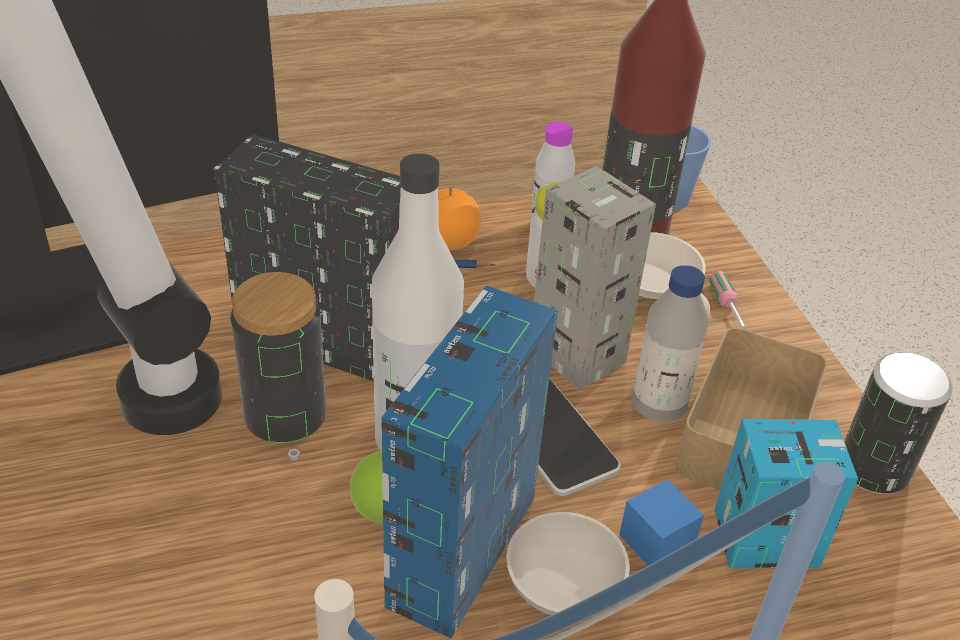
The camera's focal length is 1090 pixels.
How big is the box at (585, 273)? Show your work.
True span ≈ 21.1 cm
Edges: (566, 378), (605, 172)
Span in the image = √((605 − 566)² + (378 − 172)²) = 210 px
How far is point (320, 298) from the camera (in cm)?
102.6
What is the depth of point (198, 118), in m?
1.059
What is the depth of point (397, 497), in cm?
77.6
